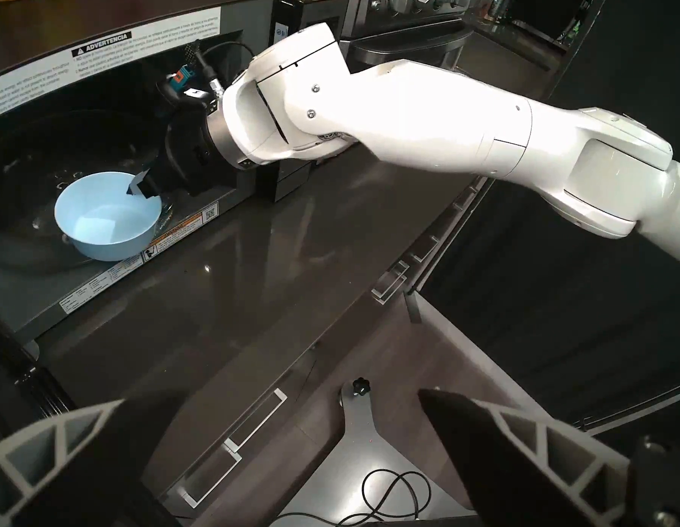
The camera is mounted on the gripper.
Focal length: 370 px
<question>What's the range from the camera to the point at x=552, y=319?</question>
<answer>48 in.</answer>
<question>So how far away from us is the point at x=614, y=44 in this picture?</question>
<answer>28 in.</answer>
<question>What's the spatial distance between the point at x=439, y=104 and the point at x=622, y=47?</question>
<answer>30 in.</answer>
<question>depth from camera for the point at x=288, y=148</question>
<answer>14 in.</answer>
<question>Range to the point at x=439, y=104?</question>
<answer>11 in.</answer>
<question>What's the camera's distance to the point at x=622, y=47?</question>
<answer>28 in.</answer>
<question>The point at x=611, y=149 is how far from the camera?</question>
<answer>11 in.</answer>
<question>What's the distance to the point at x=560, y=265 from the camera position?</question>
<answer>43 in.</answer>
